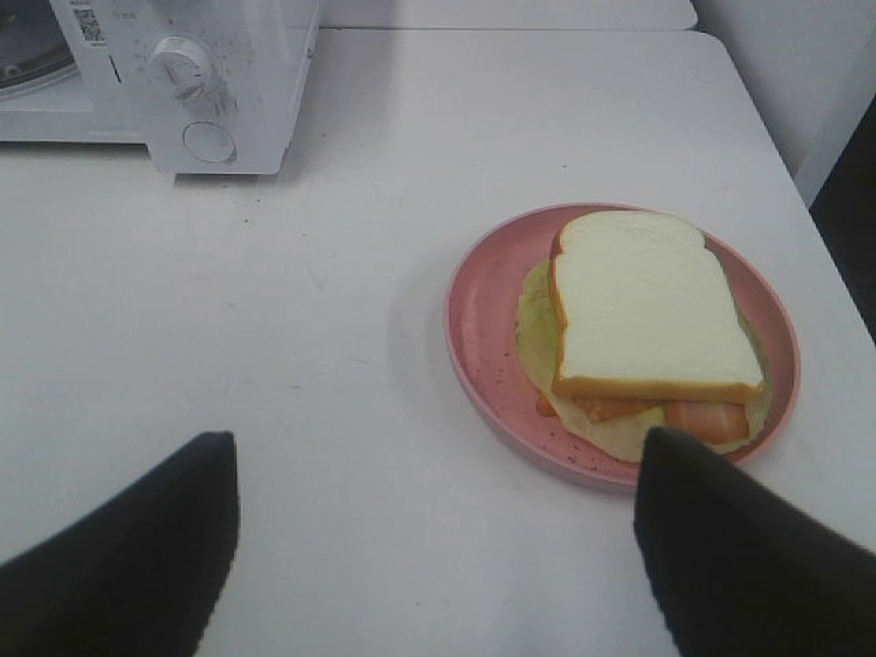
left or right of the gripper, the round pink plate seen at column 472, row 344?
right

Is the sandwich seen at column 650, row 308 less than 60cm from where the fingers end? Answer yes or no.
yes

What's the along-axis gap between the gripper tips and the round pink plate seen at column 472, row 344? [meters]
0.285m

